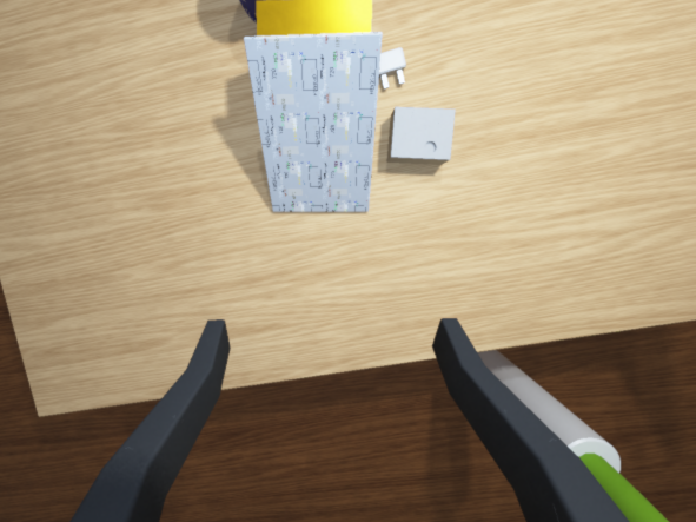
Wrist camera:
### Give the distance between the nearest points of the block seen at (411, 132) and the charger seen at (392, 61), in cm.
4 cm.

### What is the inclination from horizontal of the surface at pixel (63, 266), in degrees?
0°.

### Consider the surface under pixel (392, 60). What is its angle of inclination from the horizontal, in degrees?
1°.

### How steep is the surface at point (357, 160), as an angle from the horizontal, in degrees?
39°.

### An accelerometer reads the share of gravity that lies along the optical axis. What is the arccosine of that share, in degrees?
7°.

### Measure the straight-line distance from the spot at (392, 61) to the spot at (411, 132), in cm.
10 cm.

